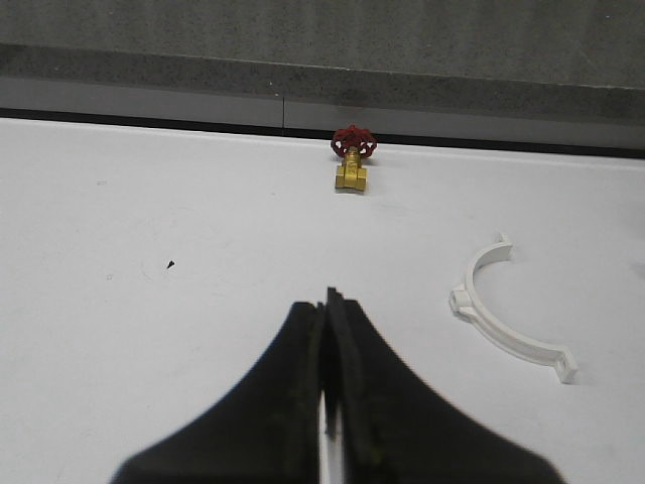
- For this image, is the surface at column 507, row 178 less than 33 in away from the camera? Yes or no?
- yes
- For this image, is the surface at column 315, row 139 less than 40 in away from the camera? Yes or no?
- yes
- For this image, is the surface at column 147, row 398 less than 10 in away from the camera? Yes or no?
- no
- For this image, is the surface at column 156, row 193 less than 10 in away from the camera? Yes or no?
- no
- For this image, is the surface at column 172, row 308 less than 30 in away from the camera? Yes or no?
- yes
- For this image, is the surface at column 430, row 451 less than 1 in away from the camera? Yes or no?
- no
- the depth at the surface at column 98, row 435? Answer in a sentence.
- From the look of it, the surface at column 98, row 435 is 13.1 in from the camera.
